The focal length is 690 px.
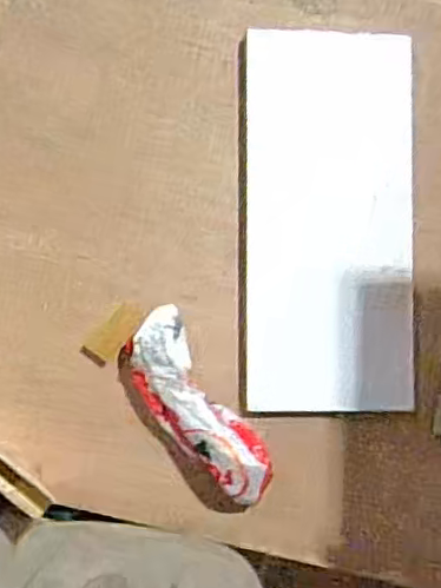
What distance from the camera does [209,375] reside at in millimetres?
660

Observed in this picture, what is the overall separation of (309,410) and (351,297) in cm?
11.5

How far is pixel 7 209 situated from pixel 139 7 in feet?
0.769

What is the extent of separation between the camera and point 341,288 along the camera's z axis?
672 mm

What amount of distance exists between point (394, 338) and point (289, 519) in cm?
19.9

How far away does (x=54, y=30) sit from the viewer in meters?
0.671

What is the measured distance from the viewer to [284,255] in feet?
2.198

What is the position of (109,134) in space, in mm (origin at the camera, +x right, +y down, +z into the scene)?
(-110, -157, 684)

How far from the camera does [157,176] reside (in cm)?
68.4

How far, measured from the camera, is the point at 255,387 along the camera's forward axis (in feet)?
2.115

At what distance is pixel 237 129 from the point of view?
2.212ft

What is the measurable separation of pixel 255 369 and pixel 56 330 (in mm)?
190

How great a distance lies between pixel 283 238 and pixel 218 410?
0.176 m

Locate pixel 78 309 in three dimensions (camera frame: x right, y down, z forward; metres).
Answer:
(-0.134, 0.015, 0.644)

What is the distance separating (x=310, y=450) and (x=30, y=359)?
0.281 meters

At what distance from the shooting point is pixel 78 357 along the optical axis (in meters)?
0.638

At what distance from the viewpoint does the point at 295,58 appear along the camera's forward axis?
27.06 inches

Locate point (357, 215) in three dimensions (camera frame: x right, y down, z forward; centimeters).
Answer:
(12.9, -7.4, 67.3)
